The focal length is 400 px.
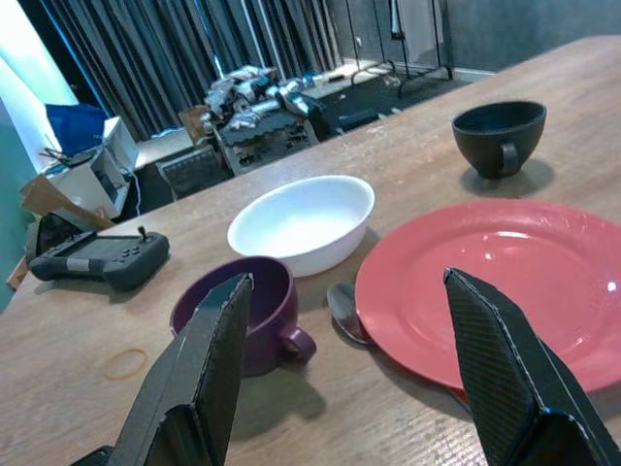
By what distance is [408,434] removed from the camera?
239 mm

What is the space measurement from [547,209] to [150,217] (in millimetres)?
573

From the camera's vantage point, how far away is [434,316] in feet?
0.99

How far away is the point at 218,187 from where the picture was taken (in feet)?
2.26

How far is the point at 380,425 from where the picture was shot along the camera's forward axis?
9.81 inches

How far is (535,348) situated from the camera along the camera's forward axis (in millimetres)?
74

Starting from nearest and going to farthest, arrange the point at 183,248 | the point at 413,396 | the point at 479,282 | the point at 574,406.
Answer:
the point at 574,406 < the point at 479,282 < the point at 413,396 < the point at 183,248

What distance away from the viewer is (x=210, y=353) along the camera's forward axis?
0.07 meters

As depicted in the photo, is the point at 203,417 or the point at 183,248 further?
the point at 183,248

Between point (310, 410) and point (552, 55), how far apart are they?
2.788 feet

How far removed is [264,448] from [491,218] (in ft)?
0.90

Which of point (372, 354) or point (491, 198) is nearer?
point (372, 354)

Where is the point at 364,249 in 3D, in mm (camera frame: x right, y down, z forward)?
(54, 18, 413)

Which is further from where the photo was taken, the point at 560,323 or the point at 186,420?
the point at 560,323

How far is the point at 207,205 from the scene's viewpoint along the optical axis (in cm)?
64.7

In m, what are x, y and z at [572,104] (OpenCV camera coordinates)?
(0.374, -0.183, 0.564)

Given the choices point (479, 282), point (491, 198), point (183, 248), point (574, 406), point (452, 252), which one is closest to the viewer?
point (574, 406)

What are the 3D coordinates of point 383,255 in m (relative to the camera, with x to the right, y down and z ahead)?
(0.066, 0.023, 0.368)

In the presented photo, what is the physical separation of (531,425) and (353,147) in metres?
0.64

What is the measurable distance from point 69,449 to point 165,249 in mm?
260

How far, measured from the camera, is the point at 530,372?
6.9cm

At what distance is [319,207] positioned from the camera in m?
0.47
